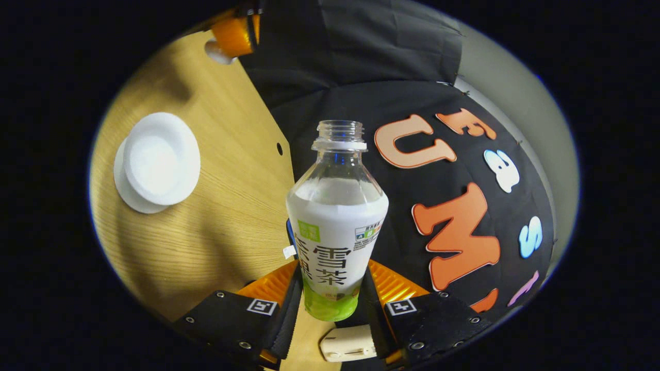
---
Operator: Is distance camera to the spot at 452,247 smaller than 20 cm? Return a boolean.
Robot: False
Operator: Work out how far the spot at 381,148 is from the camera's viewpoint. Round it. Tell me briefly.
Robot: 61 cm from the camera.
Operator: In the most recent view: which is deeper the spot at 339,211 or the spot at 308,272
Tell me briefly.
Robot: The spot at 308,272, by depth.
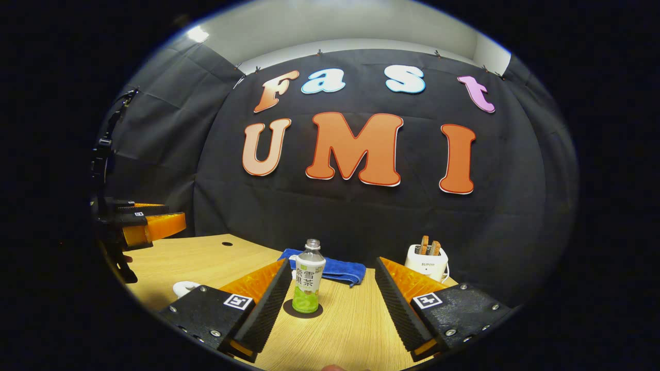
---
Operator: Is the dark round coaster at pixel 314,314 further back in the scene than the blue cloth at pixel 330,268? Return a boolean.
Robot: False
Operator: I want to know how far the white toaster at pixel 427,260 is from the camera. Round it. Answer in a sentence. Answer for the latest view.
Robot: The camera is 33 cm from the white toaster at pixel 427,260.
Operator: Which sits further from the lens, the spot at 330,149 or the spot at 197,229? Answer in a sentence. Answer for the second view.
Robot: The spot at 197,229 lies farther out.
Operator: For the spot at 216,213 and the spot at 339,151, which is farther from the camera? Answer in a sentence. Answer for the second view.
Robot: The spot at 216,213, it's more distant.
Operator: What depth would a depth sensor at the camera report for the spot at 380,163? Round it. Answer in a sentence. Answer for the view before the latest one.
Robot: The spot at 380,163 sits about 58 cm away.
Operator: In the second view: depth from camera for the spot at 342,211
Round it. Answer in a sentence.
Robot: That's 59 cm.
